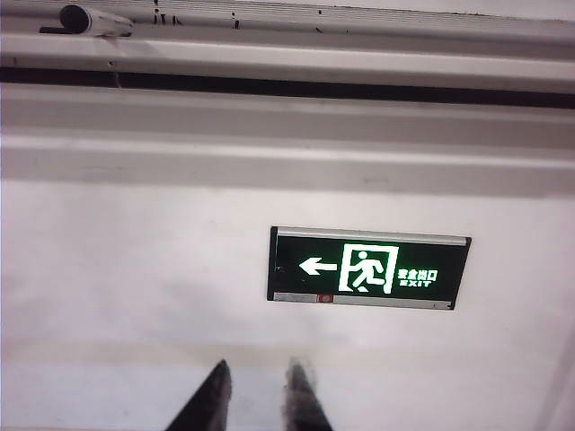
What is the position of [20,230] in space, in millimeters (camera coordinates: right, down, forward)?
(-267, 16, 402)

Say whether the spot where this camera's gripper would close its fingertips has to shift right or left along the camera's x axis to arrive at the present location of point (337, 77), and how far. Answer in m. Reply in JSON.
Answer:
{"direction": "right", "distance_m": 0.043}

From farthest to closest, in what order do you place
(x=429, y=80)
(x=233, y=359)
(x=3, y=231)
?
(x=233, y=359) → (x=3, y=231) → (x=429, y=80)

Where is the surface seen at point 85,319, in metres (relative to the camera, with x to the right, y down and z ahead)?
(-0.221, 0.112, 0.439)

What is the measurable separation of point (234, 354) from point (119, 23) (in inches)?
13.59

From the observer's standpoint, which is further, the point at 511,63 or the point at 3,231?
the point at 3,231

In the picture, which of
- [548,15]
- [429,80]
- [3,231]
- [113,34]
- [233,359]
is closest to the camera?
[113,34]

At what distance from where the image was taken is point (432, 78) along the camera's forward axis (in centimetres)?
30.6

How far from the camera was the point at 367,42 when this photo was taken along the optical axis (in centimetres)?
33.1

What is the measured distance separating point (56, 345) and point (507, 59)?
50.7 cm

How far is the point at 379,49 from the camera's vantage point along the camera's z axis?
0.293 metres

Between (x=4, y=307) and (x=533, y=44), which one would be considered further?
(x=4, y=307)

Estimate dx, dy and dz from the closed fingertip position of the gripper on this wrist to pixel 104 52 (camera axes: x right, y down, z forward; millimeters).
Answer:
(-122, -149, 189)

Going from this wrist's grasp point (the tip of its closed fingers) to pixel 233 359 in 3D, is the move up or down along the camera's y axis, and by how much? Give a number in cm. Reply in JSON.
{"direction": "down", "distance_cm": 12.8}

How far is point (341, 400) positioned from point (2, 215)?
42.1 cm

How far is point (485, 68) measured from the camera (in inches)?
11.58

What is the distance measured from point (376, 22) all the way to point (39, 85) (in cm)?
29.0

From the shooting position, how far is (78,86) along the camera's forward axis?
1.155 ft

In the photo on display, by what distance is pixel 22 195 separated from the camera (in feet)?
1.277

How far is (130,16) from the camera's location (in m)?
0.336

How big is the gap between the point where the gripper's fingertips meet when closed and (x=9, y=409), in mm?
537

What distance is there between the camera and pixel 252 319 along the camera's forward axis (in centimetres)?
44.8

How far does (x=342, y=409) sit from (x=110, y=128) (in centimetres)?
41.0

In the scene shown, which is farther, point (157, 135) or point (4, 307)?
point (4, 307)

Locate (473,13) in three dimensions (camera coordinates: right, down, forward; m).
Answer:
(0.152, -0.168, 0.344)

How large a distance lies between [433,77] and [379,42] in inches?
2.22

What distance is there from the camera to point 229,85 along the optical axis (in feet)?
1.166
